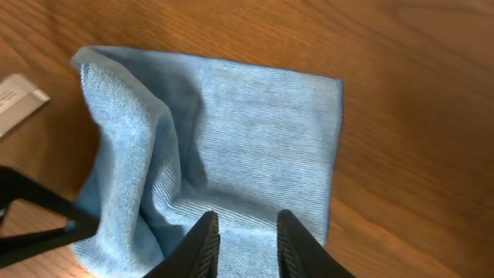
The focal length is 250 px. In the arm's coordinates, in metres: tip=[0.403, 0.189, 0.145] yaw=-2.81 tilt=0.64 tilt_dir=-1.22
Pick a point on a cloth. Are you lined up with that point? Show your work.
Cloth: pixel (220, 127)
Where the gripper would land, going straight down: (247, 207)
Offset right in the picture ≈ -0.029 m
Offset up in the picture ≈ 0.080 m
Picture right, in the arm's axes = (cos(yaw), sin(yaw)) = (cos(-2.81), sin(-2.81)) = (-0.946, -0.326)
Picture up, in the arm's axes = (-sin(yaw), cos(yaw)) = (0.326, -0.946)
Move = offset right × picture right + offset up × picture up = -0.029 × (-0.946, -0.326) + 0.080 × (0.326, -0.946) = (0.054, -0.066) m
Goal = tip + move = (0.403, 0.189) + (0.054, -0.066) = (0.457, 0.123) m
Distance to move = √(0.054² + (-0.066)²) = 0.085 m
Lined up (within 0.02 m)? 0.085 ≥ 0.02, so no
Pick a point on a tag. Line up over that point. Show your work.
Tag: pixel (23, 99)
Where the gripper would land, going straight down: (247, 207)
Offset right in the picture ≈ -0.152 m
Offset up in the picture ≈ 0.075 m
Picture right, in the arm's axes = (cos(yaw), sin(yaw)) = (cos(-2.81), sin(-2.81)) = (-0.946, -0.326)
Picture up, in the arm's axes = (-sin(yaw), cos(yaw)) = (0.326, -0.946)
Move = offset right × picture right + offset up × picture up = -0.152 × (-0.946, -0.326) + 0.075 × (0.326, -0.946) = (0.168, -0.021) m
Goal = tip + move = (0.403, 0.189) + (0.168, -0.021) = (0.571, 0.168) m
Distance to move = √(0.168² + (-0.021)²) = 0.169 m
Already lined up (within 0.02 m)? 0.169 ≥ 0.02, so no
